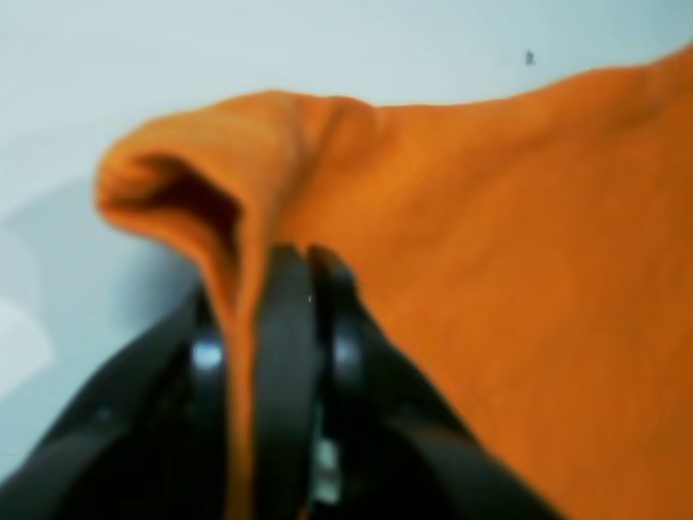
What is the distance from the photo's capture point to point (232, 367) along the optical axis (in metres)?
0.095

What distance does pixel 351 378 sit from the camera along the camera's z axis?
0.093 meters

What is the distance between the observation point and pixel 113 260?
133 millimetres

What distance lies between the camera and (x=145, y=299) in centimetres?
13.5

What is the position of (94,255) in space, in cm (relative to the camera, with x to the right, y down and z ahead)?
(-4.7, -0.1, 13.1)

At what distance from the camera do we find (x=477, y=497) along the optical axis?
0.070 m

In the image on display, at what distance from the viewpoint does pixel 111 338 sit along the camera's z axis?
0.428 feet

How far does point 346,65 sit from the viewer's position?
176 millimetres

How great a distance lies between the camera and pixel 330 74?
0.567 feet

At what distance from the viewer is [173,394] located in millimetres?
92
